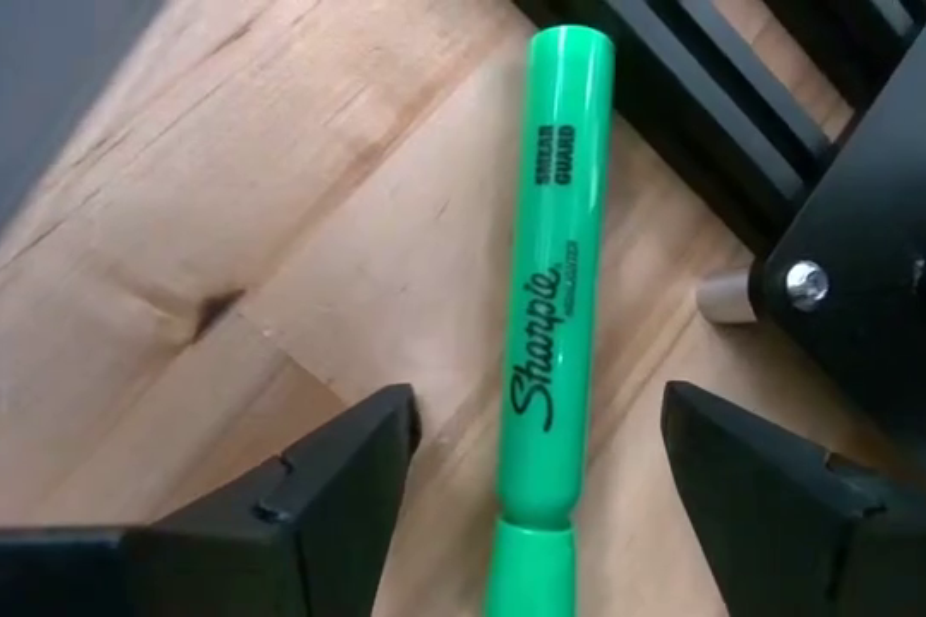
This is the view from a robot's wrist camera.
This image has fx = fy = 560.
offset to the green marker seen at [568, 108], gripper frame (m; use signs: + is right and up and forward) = [0.002, 0.055, 0.001]
